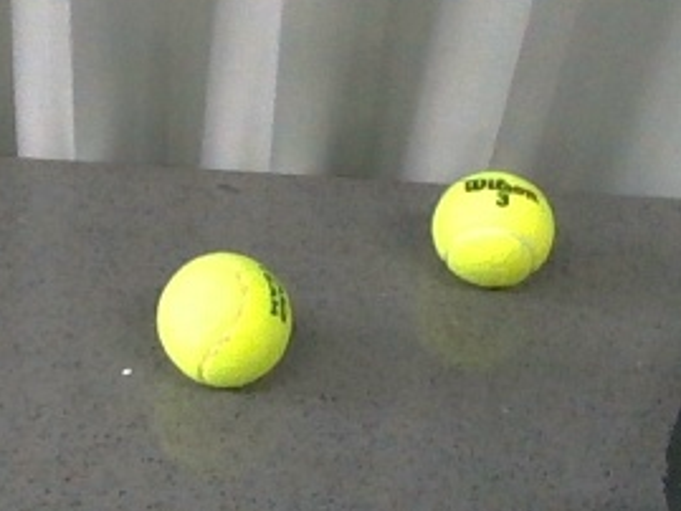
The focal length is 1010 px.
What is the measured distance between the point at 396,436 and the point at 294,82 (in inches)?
10.71

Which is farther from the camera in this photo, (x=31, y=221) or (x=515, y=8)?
(x=515, y=8)

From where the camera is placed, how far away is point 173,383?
1.673 feet

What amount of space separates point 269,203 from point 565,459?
26.2 centimetres

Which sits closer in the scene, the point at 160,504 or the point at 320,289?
the point at 160,504

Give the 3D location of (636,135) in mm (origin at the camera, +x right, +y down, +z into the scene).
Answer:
(203, -85, 751)

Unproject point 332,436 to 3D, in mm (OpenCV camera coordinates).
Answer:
(-5, 87, 497)

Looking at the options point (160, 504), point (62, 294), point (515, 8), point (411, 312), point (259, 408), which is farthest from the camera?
point (515, 8)

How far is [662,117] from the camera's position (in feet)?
2.425

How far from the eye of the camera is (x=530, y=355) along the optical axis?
58.4cm

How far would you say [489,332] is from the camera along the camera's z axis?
1.958 feet

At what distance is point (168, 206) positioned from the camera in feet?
2.155

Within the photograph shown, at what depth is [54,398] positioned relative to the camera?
1.585 feet

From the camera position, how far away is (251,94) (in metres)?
0.681

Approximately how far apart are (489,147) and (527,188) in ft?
0.368

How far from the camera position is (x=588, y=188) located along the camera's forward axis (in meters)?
0.773

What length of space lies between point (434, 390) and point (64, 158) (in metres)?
0.315

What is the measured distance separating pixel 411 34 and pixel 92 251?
0.850 ft

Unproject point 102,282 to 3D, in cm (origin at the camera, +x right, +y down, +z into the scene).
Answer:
(-13.7, 1.5, 57.2)

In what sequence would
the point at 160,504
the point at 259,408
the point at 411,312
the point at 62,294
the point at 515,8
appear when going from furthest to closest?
the point at 515,8, the point at 411,312, the point at 62,294, the point at 259,408, the point at 160,504

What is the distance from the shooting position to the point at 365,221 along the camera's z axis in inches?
26.85

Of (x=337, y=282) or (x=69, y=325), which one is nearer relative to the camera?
(x=69, y=325)

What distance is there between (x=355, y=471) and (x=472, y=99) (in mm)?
313
